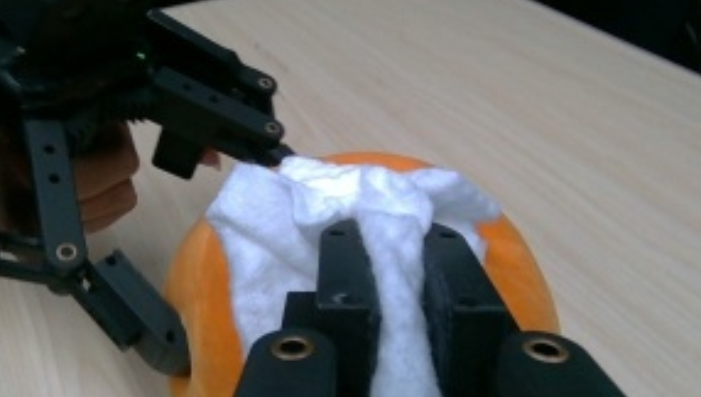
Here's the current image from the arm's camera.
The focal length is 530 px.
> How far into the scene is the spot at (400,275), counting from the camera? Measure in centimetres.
9.0
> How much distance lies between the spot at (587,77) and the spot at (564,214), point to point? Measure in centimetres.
19.4
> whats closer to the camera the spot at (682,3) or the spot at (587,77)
spot at (587,77)
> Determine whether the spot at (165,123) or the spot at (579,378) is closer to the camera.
spot at (579,378)
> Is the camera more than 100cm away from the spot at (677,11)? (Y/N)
Y.
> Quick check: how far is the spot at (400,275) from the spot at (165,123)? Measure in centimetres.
13.3
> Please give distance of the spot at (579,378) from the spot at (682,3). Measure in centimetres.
173.1
